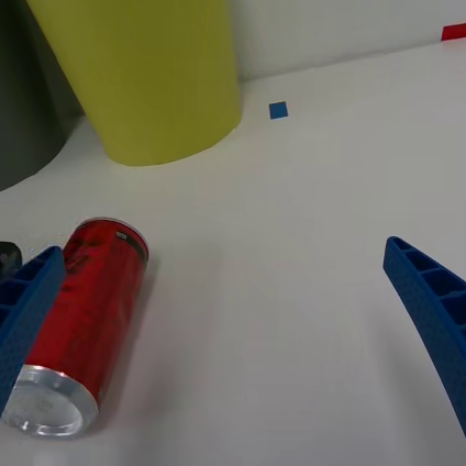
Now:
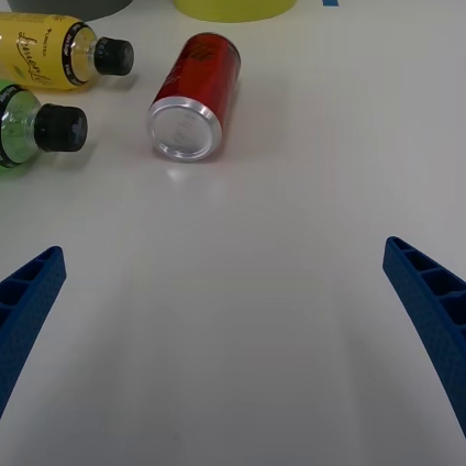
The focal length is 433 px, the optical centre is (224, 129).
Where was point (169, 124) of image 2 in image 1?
[19, 398]
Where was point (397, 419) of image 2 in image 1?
out of view
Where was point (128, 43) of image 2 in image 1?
[10, 244]
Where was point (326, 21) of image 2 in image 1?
[273, 140]
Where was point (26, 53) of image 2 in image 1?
out of view
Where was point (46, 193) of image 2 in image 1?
out of view
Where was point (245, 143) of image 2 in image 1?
[152, 378]
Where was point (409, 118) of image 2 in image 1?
[377, 290]
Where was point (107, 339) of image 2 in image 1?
out of view
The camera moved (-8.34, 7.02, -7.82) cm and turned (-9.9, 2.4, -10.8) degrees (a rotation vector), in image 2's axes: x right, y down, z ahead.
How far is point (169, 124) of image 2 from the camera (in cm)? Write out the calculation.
Same point in image 1: (19, 398)
Lens distortion: small
Without the rotation = (19, 398) rotated by (9.9, -2.4, 10.8) degrees = (-24, 268)
Shift in x = -24 - 169 = -193 px
Pixels from centre = -24 - 224 = -248 px
Depth = (focal length × move right - pixels from centre × move ahead) / shift = (433 × (-8.34) - (-248) × (-7.82)) / (-193) = (-3611.22 - 1939.36) / (-193) = -5550.58 / (-193) = 28.8 cm
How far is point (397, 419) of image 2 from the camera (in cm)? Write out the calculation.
Same point in image 1: out of view, so can't triangulate
Depth ≈ 17.2 cm
